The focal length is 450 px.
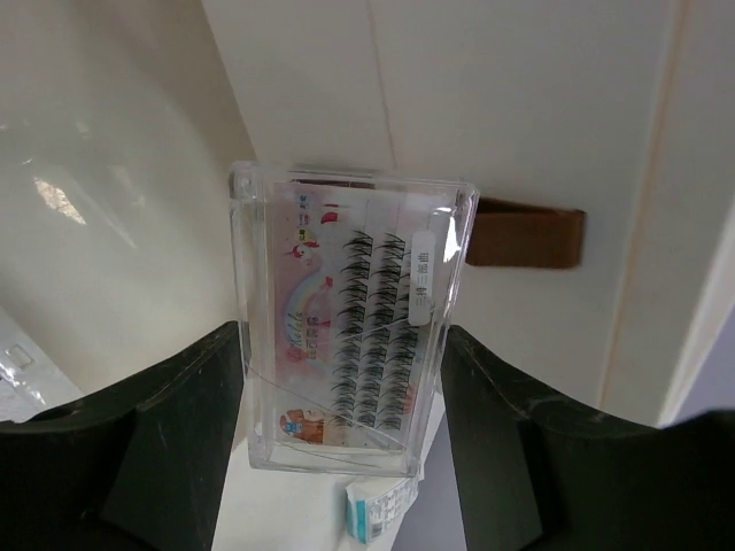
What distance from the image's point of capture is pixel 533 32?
0.106m

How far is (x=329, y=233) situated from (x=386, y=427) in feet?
0.224

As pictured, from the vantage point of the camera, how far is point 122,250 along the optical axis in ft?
0.789

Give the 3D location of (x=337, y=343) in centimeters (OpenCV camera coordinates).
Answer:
(-0.6, 1.8, 13.1)

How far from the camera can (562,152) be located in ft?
0.393

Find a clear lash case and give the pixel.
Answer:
(345, 265)

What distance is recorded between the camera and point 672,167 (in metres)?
0.106

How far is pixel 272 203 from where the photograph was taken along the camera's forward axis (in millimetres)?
113

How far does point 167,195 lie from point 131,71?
2.54 inches

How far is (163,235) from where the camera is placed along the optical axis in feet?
0.844

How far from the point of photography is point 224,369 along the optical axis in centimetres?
12.1

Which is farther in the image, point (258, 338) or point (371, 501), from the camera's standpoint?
point (371, 501)

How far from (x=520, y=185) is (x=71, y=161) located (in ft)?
0.661

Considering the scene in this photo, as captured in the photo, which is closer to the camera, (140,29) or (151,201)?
(140,29)

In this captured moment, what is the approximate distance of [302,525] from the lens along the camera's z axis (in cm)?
45.0

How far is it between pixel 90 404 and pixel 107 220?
18.0 centimetres

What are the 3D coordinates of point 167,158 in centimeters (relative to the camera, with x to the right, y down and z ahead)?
(-10.5, -6.6, 24.6)

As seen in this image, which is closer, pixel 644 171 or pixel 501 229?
pixel 644 171
